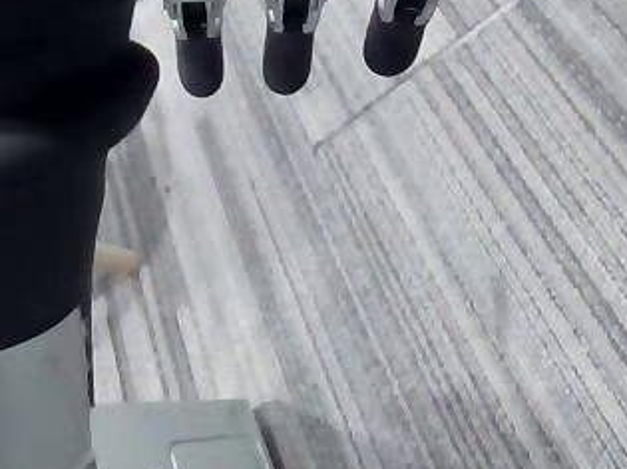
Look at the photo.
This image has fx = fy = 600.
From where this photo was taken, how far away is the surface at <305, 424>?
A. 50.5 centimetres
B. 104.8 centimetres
A
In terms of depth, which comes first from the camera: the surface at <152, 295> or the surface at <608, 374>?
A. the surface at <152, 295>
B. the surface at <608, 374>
B
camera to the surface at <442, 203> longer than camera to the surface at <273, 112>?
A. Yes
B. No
B
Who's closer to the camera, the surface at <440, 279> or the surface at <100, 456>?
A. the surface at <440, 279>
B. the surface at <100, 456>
B
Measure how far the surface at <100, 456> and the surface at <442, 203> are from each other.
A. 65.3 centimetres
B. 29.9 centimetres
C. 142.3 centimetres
B
